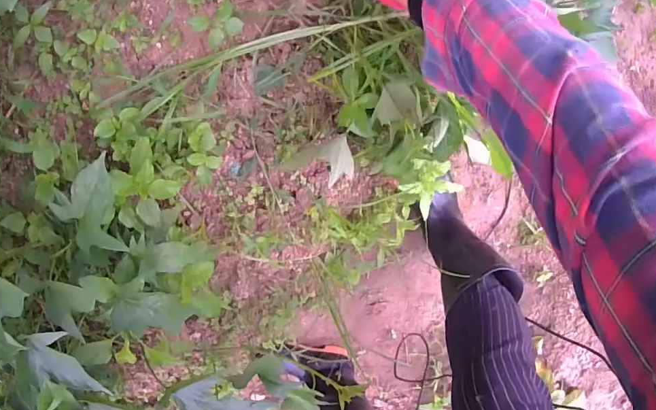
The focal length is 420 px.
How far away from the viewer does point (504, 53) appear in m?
0.222

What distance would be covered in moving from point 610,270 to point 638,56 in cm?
91.9

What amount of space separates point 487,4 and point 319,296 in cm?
63.2

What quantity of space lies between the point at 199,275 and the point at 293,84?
0.252m

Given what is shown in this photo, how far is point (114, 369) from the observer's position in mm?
385

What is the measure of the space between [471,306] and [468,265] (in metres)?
0.096

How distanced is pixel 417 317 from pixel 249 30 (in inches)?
27.67

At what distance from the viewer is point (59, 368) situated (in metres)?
0.336

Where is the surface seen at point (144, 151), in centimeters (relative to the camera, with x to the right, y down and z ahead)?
(-19.4, -5.1, 40.5)

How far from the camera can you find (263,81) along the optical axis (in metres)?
0.449

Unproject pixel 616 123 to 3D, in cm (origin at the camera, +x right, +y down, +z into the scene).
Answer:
(14.2, -3.8, 16.8)

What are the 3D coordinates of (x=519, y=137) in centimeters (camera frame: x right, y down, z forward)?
(10.8, -3.8, 21.8)

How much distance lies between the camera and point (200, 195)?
1.758 feet

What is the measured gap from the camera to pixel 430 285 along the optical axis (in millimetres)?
869

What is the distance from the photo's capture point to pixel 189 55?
17.45 inches

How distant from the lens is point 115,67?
43.8cm

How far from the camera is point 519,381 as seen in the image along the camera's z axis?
1.311 feet
